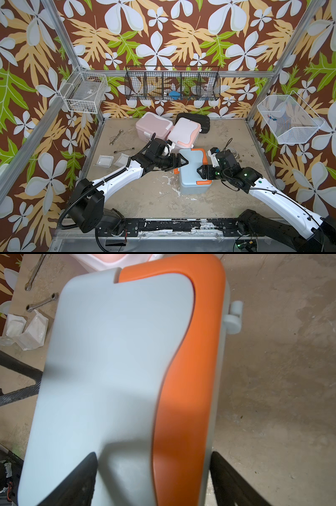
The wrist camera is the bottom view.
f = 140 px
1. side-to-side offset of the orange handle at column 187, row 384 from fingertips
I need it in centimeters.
1.9 cm to the right
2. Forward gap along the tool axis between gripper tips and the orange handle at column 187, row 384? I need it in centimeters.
0.8 cm
